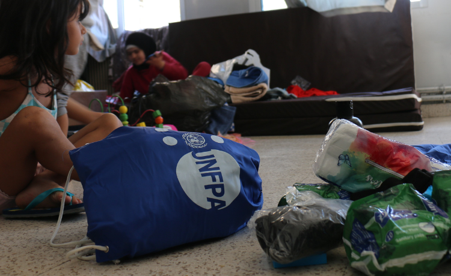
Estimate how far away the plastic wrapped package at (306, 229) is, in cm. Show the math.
Opposite edges: (248, 224), (344, 224)
Physical size ≈ 15.6 cm
Apparent size = 344 - 248 = 96 px
Focal length ≈ 350 px
Distance from the camera = focal length * physical size / apparent size = 350 * 15.6 / 96 = 56.9 cm
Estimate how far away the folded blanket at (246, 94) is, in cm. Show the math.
Opposite edges: (224, 91), (267, 88)
Physical size ≈ 35.4 cm
Apparent size = sqrt((267 - 224)^2 + (91 - 88)^2) = 43 px
Distance from the camera = focal length * physical size / apparent size = 350 * 35.4 / 43 = 288.1 cm
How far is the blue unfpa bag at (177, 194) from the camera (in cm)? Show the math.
Opposite edges: (82, 196), (262, 196)
Physical size ≈ 33.4 cm
Apparent size = 262 - 82 = 180 px
Distance from the camera = focal length * physical size / apparent size = 350 * 33.4 / 180 = 64.9 cm
